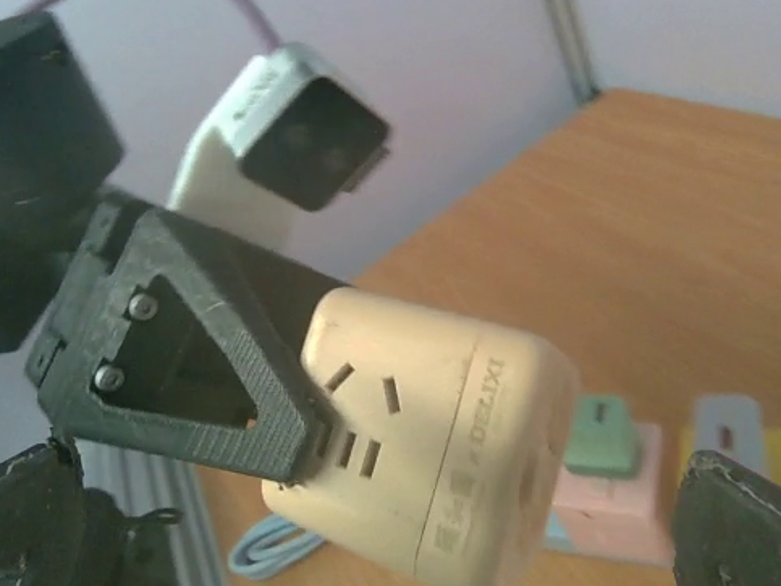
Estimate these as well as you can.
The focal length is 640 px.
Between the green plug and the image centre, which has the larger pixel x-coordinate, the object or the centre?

The object

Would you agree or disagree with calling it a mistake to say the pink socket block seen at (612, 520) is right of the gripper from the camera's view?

Disagree

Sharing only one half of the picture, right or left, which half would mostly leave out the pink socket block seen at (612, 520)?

Left

